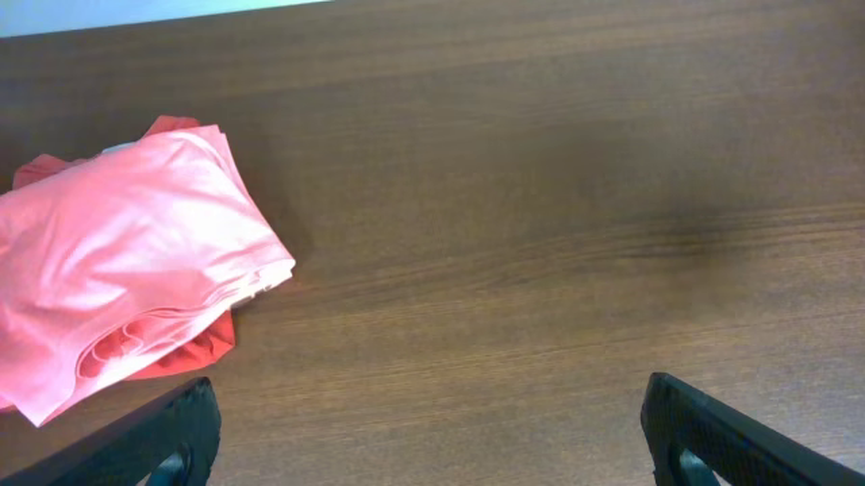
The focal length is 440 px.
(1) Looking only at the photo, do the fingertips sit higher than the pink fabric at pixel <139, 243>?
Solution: No.
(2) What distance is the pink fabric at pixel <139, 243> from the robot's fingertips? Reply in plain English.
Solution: Straight-line range from the fingertips to the pink fabric at pixel <139, 243>: 32.2 cm.
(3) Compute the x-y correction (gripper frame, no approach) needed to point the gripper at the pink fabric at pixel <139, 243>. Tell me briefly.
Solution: Shift 22.1 cm left and 7.2 cm down.
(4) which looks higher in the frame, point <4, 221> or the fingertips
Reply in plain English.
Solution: In the frame, point <4, 221> appears higher than the fingertips.
